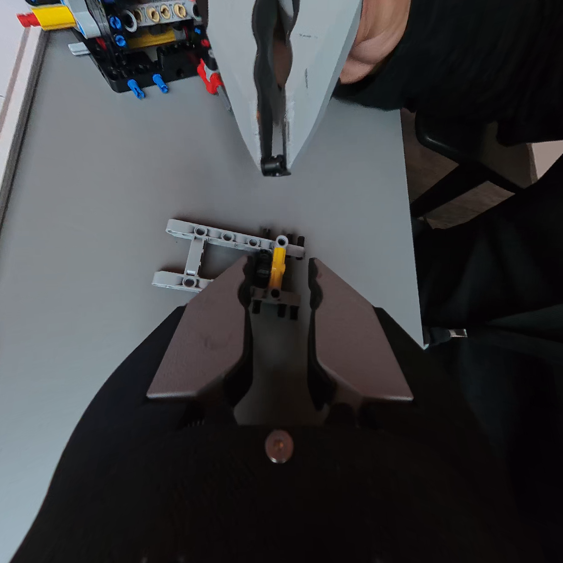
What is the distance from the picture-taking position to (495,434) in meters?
0.20

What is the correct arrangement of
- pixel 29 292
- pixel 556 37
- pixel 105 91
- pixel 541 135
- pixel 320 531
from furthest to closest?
pixel 541 135
pixel 556 37
pixel 105 91
pixel 29 292
pixel 320 531

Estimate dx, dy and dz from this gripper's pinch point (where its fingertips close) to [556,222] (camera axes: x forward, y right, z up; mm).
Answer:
(52, 238, 36)

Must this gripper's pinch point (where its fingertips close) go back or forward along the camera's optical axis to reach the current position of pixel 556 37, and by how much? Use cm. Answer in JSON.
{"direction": "forward", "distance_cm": 5.5}

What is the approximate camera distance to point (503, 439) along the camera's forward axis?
19.9cm

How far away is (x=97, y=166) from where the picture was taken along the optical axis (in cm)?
13.6

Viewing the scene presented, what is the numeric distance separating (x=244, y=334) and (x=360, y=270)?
139mm

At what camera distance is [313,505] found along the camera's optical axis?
4.2cm

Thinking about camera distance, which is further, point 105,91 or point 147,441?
point 105,91

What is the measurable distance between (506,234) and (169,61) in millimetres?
317

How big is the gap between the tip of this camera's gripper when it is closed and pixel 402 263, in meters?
0.12

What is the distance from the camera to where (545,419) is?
0.18m

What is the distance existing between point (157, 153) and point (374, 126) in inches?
7.91

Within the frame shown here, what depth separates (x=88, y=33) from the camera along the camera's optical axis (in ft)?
0.42

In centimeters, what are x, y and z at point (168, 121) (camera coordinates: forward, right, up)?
(15.6, -7.5, 10.6)

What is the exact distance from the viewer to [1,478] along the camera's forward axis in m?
0.10

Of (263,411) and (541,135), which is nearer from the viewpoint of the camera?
(263,411)

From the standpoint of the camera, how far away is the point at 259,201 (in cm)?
17.1

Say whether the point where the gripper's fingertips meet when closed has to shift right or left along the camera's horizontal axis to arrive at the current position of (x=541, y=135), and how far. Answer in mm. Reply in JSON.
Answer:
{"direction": "right", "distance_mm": 284}

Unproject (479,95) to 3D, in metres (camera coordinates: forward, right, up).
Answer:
(0.235, 0.197, 0.185)

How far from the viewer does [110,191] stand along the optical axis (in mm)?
136

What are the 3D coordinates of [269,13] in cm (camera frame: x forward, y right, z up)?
(10.2, -0.5, 11.5)

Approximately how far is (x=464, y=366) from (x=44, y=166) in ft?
1.13

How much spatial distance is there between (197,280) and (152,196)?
6.0 cm

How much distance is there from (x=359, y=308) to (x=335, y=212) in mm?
123

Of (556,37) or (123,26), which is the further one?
(556,37)

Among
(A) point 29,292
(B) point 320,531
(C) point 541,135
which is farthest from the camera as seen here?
(C) point 541,135
